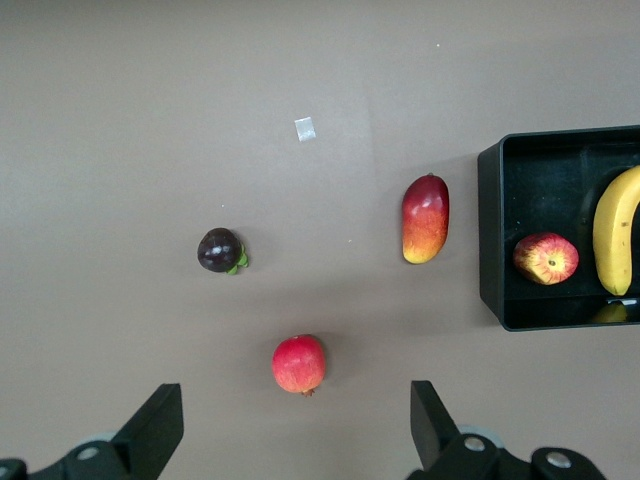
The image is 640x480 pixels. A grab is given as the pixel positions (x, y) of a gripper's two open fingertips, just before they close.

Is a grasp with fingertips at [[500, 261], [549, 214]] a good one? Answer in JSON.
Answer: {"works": false, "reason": "slips"}

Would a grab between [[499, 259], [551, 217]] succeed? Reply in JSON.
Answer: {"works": false, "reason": "slips"}

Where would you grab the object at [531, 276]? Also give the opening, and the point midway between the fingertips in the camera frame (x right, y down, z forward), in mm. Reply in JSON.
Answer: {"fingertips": [[529, 287], [553, 226]], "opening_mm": 89, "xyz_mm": [299, 17, 528]}

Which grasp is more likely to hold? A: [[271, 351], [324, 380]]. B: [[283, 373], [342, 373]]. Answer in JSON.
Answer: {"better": "A", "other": "finger_hits_object"}

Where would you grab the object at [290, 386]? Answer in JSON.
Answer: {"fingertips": [[268, 356], [330, 368]]}

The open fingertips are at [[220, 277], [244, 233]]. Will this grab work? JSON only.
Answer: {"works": true}

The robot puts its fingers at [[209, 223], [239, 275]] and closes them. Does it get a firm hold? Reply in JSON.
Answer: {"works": true}

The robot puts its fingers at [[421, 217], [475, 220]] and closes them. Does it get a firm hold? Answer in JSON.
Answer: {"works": false, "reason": "finger_hits_object"}

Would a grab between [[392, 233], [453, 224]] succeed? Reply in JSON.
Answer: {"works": true}

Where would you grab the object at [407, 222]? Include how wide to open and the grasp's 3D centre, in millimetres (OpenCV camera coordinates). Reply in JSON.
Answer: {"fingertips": [[394, 219], [453, 218]], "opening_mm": 81, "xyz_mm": [139, -35, 534]}

